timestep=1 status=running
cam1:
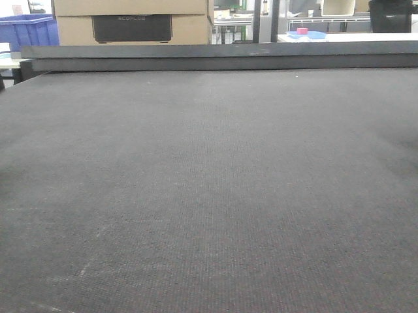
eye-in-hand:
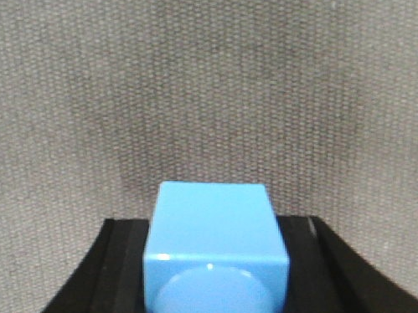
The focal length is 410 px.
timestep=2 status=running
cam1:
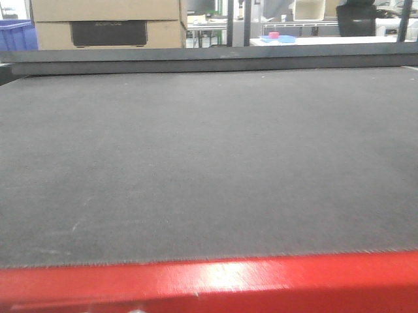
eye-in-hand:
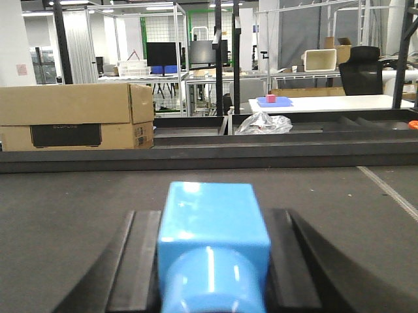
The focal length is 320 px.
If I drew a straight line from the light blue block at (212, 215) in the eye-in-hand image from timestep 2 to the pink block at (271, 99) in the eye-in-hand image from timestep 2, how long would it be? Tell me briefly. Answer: Straight line: 230.4 centimeters.
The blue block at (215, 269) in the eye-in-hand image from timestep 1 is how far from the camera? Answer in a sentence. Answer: The depth is 8.1 centimeters.
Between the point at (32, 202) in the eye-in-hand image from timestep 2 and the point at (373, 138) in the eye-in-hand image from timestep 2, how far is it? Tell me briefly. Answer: Around 116.3 centimeters.
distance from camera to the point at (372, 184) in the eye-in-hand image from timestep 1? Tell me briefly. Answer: Somewhere near 15.3 centimeters.
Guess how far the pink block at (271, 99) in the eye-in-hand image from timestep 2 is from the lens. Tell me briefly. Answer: About 232.4 centimeters from the camera.
